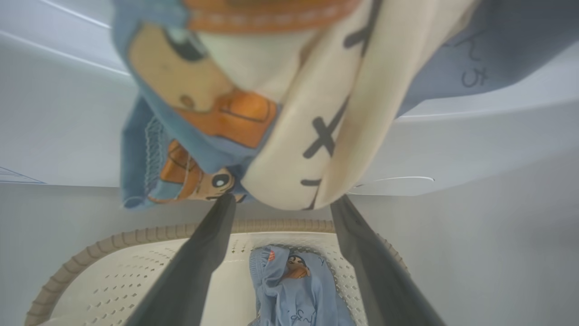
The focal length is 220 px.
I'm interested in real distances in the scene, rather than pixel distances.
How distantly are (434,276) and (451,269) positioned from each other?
4.3 centimetres

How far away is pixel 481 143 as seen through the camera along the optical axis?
17.7 centimetres

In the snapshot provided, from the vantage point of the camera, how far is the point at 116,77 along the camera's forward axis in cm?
9.7

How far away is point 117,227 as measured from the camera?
0.873 feet

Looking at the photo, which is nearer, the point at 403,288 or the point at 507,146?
the point at 403,288

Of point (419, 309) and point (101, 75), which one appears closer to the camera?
point (419, 309)

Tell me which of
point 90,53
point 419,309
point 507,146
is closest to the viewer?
point 419,309

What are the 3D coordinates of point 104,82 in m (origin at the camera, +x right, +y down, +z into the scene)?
(-0.083, -0.034, 0.098)

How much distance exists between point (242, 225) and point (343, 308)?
0.596 feet

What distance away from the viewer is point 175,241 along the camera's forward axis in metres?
0.166

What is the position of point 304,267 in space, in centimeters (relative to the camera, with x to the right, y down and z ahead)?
(1.9, 12.8, 25.3)

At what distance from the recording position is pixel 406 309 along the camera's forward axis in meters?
0.052

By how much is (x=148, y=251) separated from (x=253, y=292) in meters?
0.161

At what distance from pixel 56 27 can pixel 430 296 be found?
49.5 centimetres

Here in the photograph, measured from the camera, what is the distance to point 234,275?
28.5 centimetres

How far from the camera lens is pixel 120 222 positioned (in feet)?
0.878

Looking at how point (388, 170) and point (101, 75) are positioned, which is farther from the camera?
point (388, 170)

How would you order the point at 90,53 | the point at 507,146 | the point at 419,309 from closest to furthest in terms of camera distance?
the point at 419,309 → the point at 90,53 → the point at 507,146

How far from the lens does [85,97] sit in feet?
0.343

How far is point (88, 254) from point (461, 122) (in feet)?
0.861

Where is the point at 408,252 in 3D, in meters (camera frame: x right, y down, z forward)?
(0.201, 0.160, 0.362)

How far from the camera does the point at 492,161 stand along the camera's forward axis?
0.221m

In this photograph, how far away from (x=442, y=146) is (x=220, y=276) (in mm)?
287
